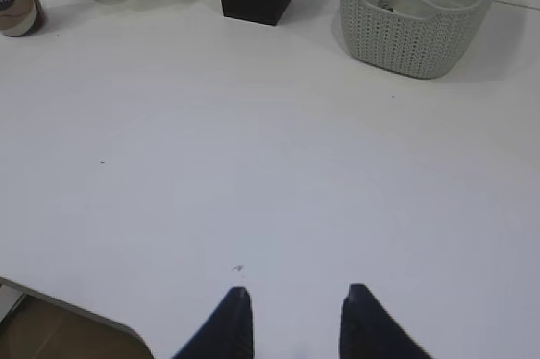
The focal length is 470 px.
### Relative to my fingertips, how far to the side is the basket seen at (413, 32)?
Right 12.8 cm.

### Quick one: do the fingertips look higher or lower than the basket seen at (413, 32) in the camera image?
Lower.

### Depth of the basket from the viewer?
47.6 cm.

